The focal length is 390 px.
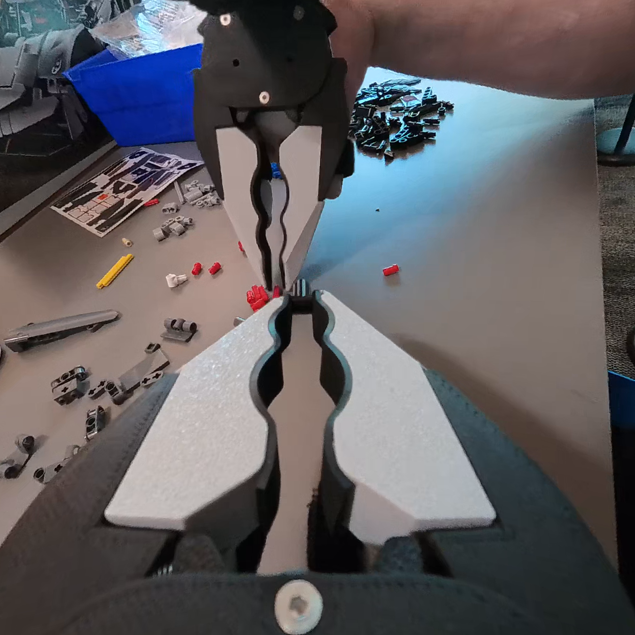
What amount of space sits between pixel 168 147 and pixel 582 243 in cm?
49.5

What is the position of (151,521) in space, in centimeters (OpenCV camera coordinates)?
(-2.7, 3.3, 6.0)

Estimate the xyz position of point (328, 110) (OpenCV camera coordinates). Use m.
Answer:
(0.006, -0.115, 0.226)

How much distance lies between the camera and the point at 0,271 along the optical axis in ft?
1.30

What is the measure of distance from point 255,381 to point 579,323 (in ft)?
0.62

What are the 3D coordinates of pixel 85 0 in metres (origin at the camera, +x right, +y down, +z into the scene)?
(-0.315, -0.426, 0.538)

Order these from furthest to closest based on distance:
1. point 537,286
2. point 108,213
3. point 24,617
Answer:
point 108,213
point 537,286
point 24,617

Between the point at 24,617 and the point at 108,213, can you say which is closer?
the point at 24,617

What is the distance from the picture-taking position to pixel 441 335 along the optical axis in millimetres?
221

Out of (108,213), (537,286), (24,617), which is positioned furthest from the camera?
(108,213)

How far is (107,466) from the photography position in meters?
0.07

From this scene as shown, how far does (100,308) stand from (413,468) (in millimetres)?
313

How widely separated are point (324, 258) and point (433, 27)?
0.16 m

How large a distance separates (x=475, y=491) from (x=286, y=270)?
208 mm

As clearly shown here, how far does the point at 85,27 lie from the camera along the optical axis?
0.55 metres

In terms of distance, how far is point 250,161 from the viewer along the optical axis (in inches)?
9.42

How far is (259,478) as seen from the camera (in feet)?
0.22

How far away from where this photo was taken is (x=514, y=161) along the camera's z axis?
1.060 ft

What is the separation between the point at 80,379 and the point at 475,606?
27.6 centimetres

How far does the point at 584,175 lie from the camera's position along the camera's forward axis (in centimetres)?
29.0

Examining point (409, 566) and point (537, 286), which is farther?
point (537, 286)

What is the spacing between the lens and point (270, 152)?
260mm
